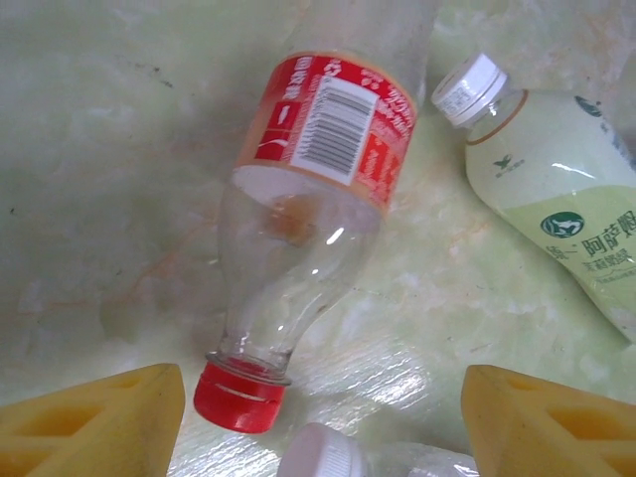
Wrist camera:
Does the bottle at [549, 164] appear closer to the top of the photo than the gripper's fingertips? Yes.
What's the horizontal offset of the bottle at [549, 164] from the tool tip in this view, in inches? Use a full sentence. Centering the tool tip on the bottle at [549, 164] calls for a sideways translation of 3.8 inches to the right.
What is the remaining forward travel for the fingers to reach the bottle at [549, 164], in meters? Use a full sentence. Only counting the approach direction, the bottle at [549, 164] is forward of the fingertip plane by 0.095 meters.
